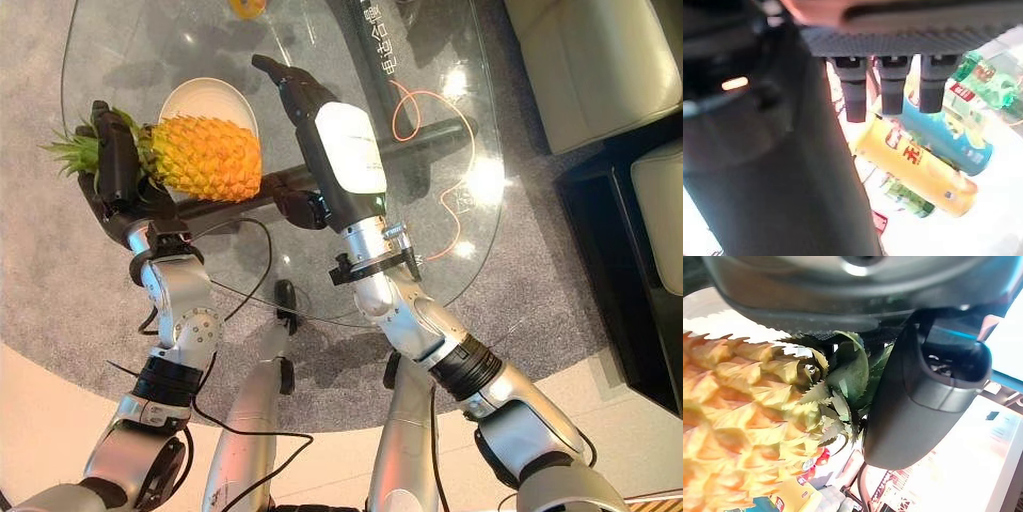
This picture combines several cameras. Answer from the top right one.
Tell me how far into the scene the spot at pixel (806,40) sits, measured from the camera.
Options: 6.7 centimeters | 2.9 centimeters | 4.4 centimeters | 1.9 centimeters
6.7 centimeters
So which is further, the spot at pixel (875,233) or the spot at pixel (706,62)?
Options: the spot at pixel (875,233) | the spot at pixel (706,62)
the spot at pixel (875,233)
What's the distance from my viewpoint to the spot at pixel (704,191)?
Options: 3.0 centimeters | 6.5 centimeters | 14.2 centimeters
6.5 centimeters
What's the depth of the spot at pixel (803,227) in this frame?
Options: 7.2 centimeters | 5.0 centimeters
7.2 centimeters
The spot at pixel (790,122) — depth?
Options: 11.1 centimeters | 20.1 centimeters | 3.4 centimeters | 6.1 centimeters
6.1 centimeters
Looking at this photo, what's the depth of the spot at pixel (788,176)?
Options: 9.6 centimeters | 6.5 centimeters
6.5 centimeters
